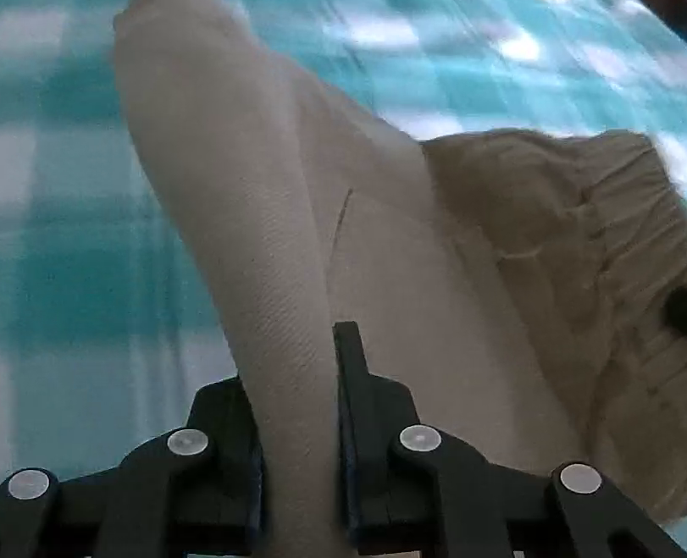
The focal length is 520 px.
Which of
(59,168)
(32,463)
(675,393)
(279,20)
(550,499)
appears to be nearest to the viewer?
(550,499)

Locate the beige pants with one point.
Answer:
[304,185]

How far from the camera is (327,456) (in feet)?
0.273

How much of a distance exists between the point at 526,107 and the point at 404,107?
14.4 cm

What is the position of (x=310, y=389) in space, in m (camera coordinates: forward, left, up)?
(0.090, 0.006, -0.019)

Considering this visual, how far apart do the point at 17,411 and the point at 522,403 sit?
25.0 centimetres

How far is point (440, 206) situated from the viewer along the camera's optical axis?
22.0 centimetres

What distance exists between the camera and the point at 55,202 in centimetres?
30.2

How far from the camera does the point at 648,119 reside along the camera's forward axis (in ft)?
1.809

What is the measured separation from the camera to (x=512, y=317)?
0.207 meters

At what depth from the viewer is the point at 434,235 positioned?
0.212 m

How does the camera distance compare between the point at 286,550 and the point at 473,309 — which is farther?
the point at 473,309

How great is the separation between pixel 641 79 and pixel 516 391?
2.023ft

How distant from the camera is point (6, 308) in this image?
0.860 ft

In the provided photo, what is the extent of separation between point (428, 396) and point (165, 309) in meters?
0.175

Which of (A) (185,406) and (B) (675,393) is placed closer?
(B) (675,393)

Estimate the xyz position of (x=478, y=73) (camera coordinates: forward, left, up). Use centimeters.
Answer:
(48.7, -14.0, 20.3)

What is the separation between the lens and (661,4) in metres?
1.428
